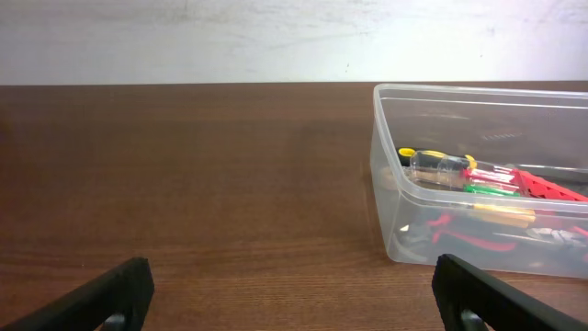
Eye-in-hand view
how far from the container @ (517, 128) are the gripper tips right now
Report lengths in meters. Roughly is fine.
About 0.39m.
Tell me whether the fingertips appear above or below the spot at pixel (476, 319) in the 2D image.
Above.
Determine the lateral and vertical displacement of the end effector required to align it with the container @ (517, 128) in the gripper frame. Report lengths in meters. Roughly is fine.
Right 0.27m, down 0.04m.
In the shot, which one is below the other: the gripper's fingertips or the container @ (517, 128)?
The gripper's fingertips.
